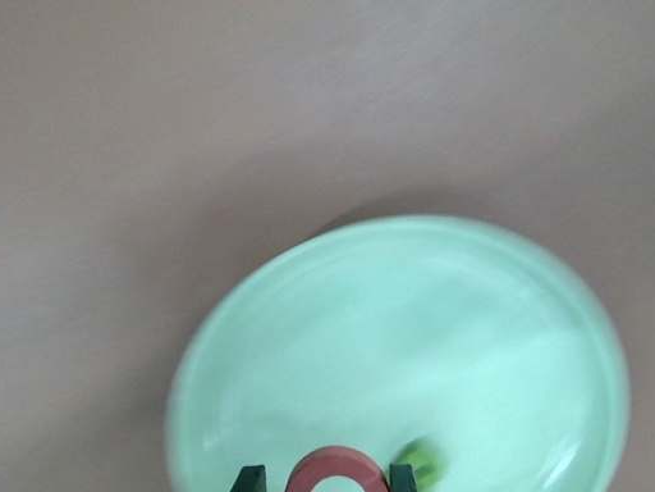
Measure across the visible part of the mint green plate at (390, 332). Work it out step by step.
Actual size ≈ 18.9 cm
Opposite edges: (186, 353), (627, 397)
Size in pixels = √((627 − 186)² + (397 − 353)²) = 443 px
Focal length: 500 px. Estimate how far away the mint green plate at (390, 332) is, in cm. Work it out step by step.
Distance = focal length × actual size ÷ size in pixels = 500 × 18.9 ÷ 443 = 21.3 cm
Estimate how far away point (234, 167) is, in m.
0.20
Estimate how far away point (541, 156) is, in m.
0.21
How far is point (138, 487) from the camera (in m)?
0.25
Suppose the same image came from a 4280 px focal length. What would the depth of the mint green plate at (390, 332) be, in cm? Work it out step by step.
Distance = focal length × actual size ÷ size in pixels = 4280 × 18.9 ÷ 443 = 182.6 cm
